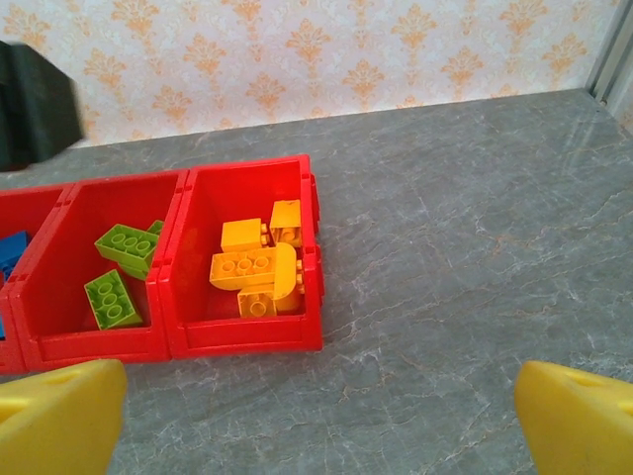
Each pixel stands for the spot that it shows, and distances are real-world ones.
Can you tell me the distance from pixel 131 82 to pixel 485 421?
1.938ft

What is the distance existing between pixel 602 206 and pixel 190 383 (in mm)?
437

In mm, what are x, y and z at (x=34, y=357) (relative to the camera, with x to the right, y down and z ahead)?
(-230, 99, 308)

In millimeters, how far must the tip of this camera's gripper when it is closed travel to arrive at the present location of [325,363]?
236

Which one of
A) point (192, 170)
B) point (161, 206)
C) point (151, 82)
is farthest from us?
point (151, 82)

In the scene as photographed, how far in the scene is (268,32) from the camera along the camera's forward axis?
50.8cm

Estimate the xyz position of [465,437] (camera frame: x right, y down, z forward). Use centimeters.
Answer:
(10.2, 14.4, 27.1)

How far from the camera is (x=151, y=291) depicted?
0.29 meters

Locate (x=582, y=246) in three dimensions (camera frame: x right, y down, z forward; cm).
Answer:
(25.1, 1.2, 36.7)

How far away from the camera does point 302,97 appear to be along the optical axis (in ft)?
1.89

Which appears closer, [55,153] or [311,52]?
[55,153]

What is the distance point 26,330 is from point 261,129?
14.93 inches

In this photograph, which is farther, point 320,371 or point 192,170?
point 192,170

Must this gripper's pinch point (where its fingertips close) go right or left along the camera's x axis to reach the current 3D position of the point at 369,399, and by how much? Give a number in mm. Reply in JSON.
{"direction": "right", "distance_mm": 37}

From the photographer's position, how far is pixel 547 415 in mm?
82

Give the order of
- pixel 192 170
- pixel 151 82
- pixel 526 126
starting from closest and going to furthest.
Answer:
pixel 192 170 → pixel 526 126 → pixel 151 82

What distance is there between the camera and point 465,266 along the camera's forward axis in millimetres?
367

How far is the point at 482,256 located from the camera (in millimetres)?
372

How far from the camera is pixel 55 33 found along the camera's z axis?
1.635 ft

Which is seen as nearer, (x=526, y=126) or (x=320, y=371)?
(x=320, y=371)

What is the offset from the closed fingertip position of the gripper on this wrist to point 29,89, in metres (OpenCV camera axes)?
(-0.150, -0.110, 0.104)

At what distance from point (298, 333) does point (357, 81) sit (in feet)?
1.33

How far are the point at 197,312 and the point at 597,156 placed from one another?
1.554 feet

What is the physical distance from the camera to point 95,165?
550 millimetres

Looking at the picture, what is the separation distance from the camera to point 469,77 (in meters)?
0.56

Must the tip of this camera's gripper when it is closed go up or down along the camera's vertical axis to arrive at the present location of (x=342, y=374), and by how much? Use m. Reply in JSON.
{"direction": "down", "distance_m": 0.078}

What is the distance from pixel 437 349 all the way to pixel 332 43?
0.42m
